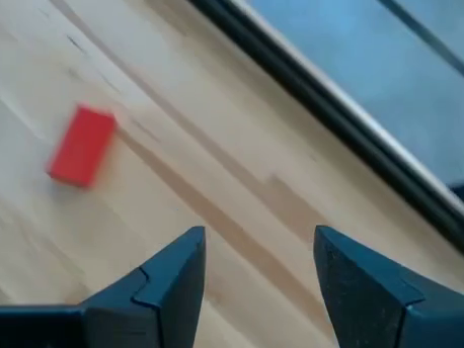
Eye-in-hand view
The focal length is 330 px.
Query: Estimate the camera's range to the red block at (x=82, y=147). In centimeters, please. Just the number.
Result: 25.1
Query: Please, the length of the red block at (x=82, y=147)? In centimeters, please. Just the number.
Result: 6.4
